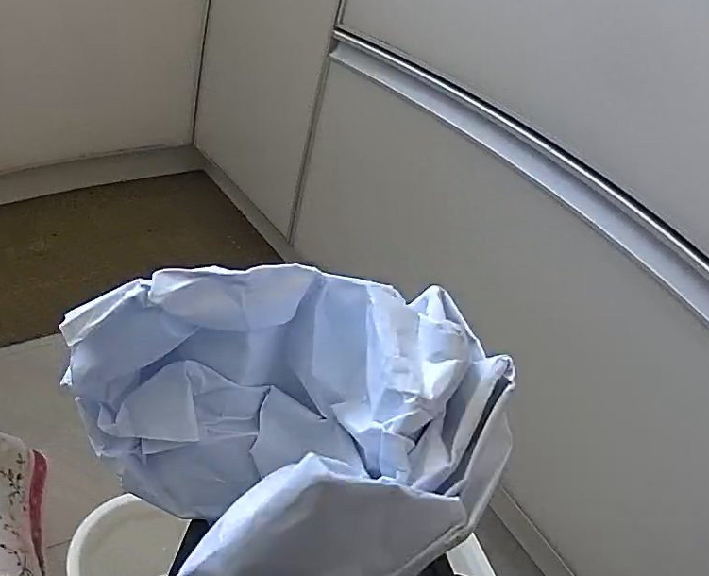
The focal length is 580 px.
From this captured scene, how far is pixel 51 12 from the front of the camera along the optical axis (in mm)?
767

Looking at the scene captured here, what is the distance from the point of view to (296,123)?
2.546 ft

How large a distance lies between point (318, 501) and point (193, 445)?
0.03 m

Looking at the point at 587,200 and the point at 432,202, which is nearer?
the point at 587,200

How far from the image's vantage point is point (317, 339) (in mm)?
98

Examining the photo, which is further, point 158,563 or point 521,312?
point 521,312

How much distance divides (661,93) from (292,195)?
545mm

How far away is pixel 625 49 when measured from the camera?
390 mm

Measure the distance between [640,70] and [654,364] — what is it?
0.23m

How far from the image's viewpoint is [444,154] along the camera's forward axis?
1.866 ft

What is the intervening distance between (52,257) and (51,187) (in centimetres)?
19.9

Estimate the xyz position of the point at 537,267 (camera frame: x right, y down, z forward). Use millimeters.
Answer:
(161, -22, 500)

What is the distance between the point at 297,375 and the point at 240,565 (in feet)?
0.11

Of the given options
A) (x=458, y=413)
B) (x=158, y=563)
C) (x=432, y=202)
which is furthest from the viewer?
(x=432, y=202)

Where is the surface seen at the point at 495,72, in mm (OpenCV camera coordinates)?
(128, -200, 497)

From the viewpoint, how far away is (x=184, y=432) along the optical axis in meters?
0.09

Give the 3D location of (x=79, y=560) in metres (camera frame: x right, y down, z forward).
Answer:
(-0.136, 0.130, 0.241)

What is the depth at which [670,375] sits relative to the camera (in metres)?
0.40

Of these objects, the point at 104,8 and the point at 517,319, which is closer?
the point at 517,319

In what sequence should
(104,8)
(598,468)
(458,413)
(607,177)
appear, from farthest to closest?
(104,8)
(598,468)
(607,177)
(458,413)

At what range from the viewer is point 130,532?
27.5 centimetres

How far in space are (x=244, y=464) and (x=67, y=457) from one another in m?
0.59

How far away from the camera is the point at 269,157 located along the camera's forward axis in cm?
84.9
